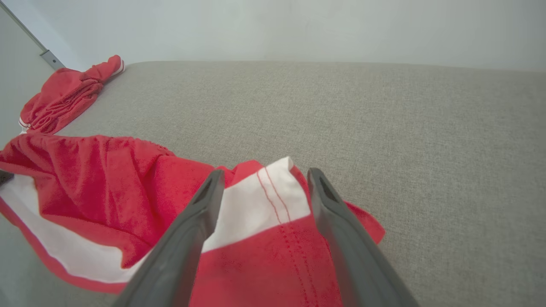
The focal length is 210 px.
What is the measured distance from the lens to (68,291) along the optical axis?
0.598ft

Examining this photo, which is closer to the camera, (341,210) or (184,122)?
(341,210)

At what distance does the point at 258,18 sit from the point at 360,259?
0.521 m

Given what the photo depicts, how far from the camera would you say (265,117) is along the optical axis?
0.827 feet

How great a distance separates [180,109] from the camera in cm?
30.1

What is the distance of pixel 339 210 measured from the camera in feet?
0.262

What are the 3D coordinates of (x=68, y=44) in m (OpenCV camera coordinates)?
(-0.873, -0.474, 0.856)

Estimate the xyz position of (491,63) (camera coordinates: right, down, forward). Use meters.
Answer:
(0.383, -0.158, 0.340)

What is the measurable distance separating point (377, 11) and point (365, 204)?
0.369 metres

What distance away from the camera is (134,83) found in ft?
1.349

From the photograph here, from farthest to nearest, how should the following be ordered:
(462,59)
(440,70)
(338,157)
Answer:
1. (462,59)
2. (440,70)
3. (338,157)

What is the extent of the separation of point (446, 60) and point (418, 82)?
0.214m

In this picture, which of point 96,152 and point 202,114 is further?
point 202,114

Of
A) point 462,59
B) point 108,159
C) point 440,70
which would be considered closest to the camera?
point 108,159

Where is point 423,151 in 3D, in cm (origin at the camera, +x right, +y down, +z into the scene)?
(13.5, -0.2, 18.2)

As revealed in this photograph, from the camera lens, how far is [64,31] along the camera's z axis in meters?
0.798

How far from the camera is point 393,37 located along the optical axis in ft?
1.242

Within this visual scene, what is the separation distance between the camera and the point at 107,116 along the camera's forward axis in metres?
0.343

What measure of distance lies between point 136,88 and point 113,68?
152 millimetres

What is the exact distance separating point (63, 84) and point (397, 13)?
2.095 ft

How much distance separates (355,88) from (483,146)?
13.7 cm

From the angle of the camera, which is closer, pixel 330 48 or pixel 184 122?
pixel 184 122

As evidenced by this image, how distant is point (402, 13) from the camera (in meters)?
0.346
